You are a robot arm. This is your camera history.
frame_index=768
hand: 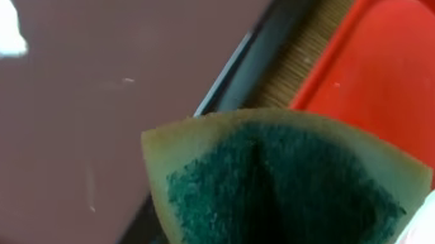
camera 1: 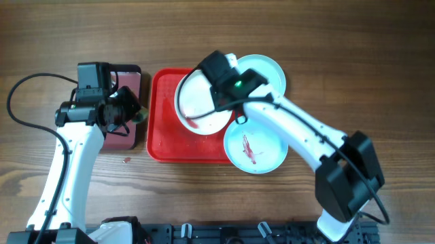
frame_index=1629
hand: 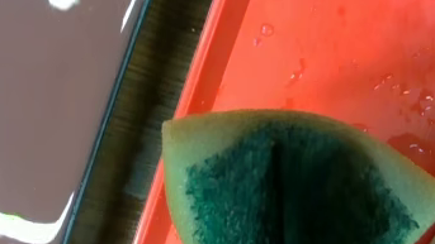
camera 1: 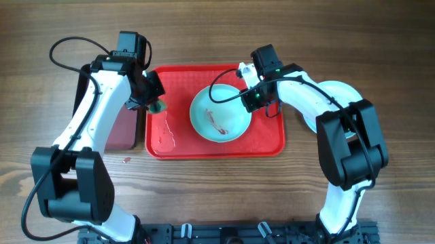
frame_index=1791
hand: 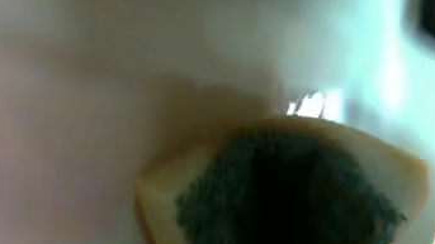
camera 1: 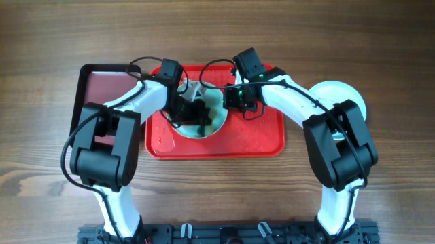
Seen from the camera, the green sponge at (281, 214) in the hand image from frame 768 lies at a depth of 7.0 cm.
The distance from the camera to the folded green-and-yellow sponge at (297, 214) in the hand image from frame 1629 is 7.3 cm.
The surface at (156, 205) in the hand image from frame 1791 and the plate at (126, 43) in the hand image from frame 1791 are 2.7 cm apart.
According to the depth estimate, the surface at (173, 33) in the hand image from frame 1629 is 17.6 cm from the camera.
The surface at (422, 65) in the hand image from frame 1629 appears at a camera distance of 17.6 cm.
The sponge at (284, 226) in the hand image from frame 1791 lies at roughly 7.0 cm from the camera.
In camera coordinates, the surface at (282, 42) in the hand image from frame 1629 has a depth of 17.6 cm.
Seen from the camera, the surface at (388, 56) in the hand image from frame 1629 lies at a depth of 17.5 cm.
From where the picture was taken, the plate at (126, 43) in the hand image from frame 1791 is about 6.7 cm away.
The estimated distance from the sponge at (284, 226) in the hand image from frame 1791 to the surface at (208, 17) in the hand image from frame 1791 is 3.8 cm.
